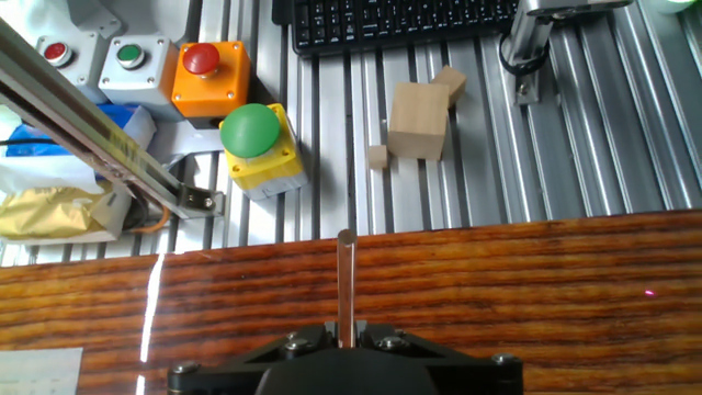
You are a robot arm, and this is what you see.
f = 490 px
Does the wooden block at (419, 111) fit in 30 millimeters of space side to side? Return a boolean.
false
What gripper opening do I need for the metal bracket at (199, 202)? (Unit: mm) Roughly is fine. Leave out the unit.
30
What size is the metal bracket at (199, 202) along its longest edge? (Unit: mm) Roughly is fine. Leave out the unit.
48
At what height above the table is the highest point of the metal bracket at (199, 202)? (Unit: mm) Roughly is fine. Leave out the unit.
37
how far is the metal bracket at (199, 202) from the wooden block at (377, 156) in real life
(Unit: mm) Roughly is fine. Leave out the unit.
197
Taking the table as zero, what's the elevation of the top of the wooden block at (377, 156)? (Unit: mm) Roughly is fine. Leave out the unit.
23
